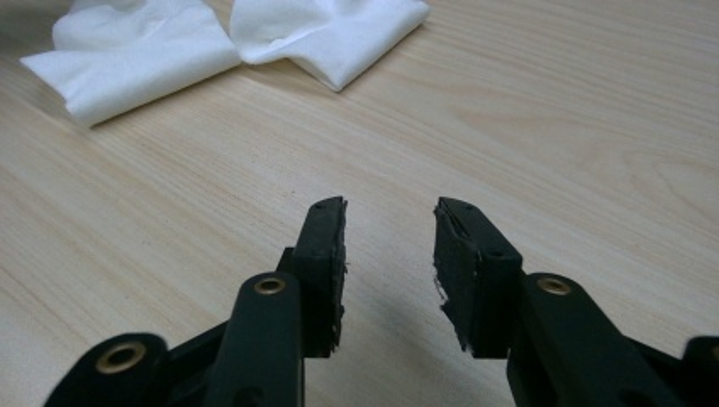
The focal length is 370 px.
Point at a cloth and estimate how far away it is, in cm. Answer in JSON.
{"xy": [333, 34], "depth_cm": 19.0}
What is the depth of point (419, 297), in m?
0.13
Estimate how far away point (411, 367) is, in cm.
11.7
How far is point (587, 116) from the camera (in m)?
0.18
